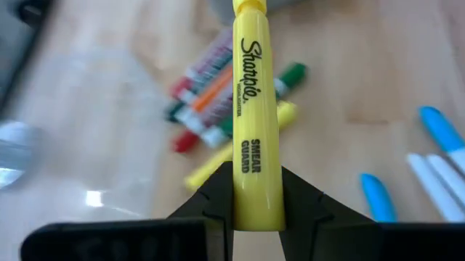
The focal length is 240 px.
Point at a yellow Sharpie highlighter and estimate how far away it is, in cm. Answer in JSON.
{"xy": [259, 201], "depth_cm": 7.7}
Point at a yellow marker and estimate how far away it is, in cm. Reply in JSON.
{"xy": [194, 180], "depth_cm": 21.8}
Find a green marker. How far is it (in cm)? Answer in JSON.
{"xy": [215, 136], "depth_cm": 22.8}
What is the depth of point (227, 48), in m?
0.261
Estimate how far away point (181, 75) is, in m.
0.291
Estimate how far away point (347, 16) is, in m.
0.244
